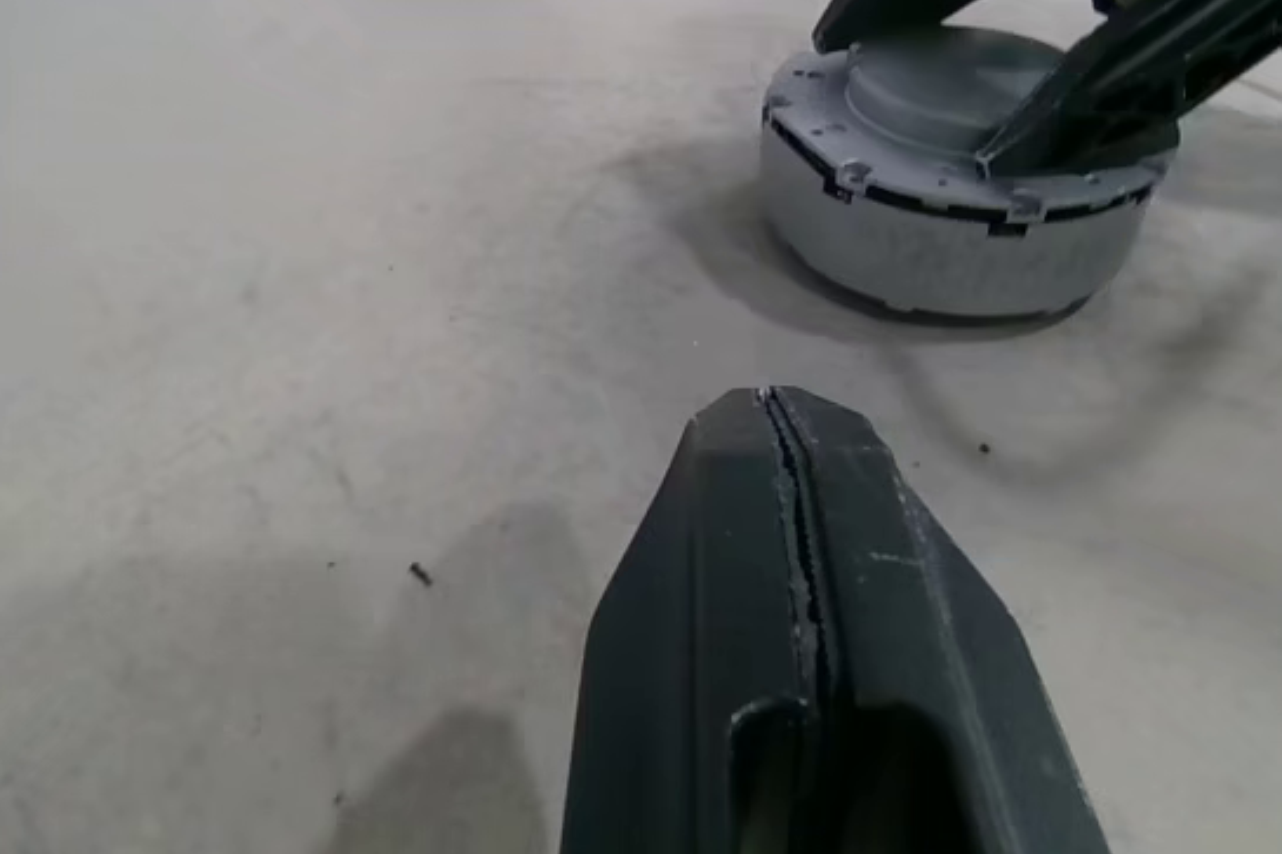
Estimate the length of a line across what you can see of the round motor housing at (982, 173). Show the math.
Actual size ~ 7.7 cm
Edge pixels: (762, 154), (1154, 189)
Size in the image = sqrt((1154 - 762)**2 + (189 - 154)**2) = 394 px
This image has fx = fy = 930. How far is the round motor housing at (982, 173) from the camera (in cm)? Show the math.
Distance from the camera = focal length * actual size / size in the image = 930 * 7.7 / 394 = 18.2 cm
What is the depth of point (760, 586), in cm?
6.3
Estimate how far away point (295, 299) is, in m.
0.185
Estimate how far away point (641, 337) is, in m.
0.181
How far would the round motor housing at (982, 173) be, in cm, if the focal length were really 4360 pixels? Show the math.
Distance from the camera = focal length * actual size / size in the image = 4360 * 7.7 / 394 = 85.2 cm
